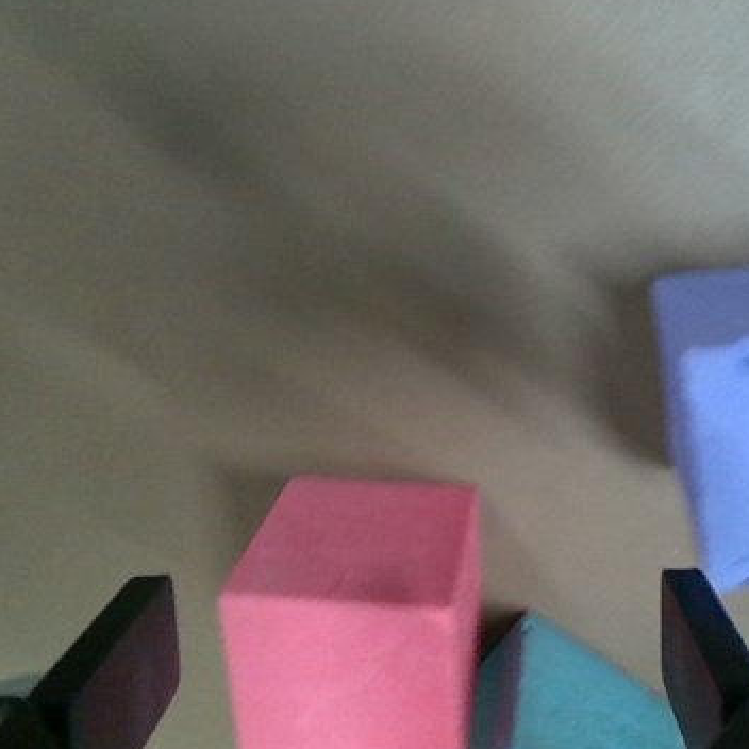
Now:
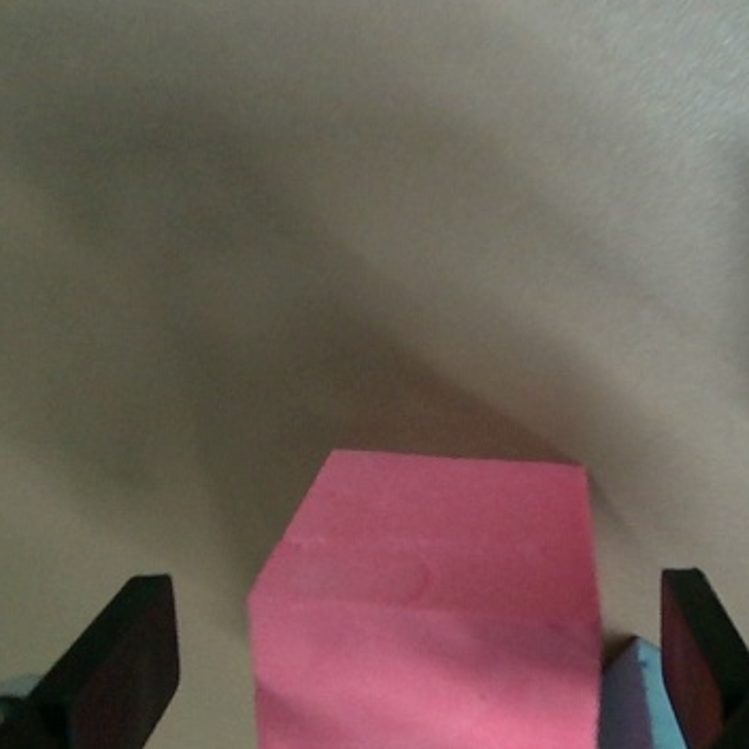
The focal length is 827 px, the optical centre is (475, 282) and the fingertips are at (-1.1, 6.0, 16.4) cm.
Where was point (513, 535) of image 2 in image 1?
[407, 544]
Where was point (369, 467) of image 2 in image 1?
[315, 492]
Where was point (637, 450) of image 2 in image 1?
[515, 470]
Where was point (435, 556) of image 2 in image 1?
[348, 562]
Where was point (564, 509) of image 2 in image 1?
[454, 524]
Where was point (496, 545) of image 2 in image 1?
[393, 553]
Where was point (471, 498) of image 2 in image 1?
[387, 517]
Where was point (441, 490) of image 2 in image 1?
[366, 511]
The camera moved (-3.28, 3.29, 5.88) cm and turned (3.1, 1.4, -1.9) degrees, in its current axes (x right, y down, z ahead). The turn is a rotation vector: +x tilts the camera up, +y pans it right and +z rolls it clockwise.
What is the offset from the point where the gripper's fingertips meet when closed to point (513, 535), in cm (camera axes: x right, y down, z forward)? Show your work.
In image 1: (407, 544)
Lens distortion: small
Corrected for the turn = (407, 544) rotated by (-3.1, -1.4, 1.9) degrees = (376, 592)
Shift in x = 376 − 513 = -137 px
Pixels from centre = 376 − 475 = -99 px
Depth = (focal length × move right − pixels from centre × move ahead) / shift = (827 × (-3.28) − (-99) × 5.88) / (-137) = (-2712.56 − (-582.12)) / (-137) = -2130.44 / (-137) = 15.6 cm
Right of the camera = (x − centre x) × depth / focal length = (513 − 475) × 15.6 / 827 = 0.7 cm
Down from the camera = (y − centre y) × depth / focal length = (535 − 282) × 15.6 / 827 = 4.8 cm
Offset = (right, down, depth) − fingertips = (0.7, 4.8, 15.6) − (-1.1, 6.0, 16.4) = (1.8, -1.2, -0.8) cm
Would the fingertips close on that exact spot? maybe
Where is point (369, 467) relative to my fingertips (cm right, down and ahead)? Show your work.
In image 1: (315, 492)
Lens distortion: small
Corrected for the turn = (315, 492) rotated by (-3.1, -1.4, 1.9) degrees = (284, 536)
Shift in x = 284 − 369 = -85 px
Pixels from centre = 284 − 475 = -191 px
Depth = (focal length × move right − pixels from centre × move ahead) / shift = (827 × (-3.28) − (-191) × 5.88) / (-85) = (-2712.56 − (-1123.08)) / (-85) = -1589.48 / (-85) = 18.7 cm
Right of the camera = (x − centre x) × depth / focal length = (369 − 475) × 18.7 / 827 = -2.4 cm
Down from the camera = (y − centre y) × depth / focal length = (467 − 282) × 18.7 / 827 = 4.2 cm
Offset = (right, down, depth) − fingertips = (-2.4, 4.2, 18.7) − (-1.1, 6.0, 16.4) = (-1.3, -1.8, 2.3) cm
Would the fingertips close on that exact spot? no
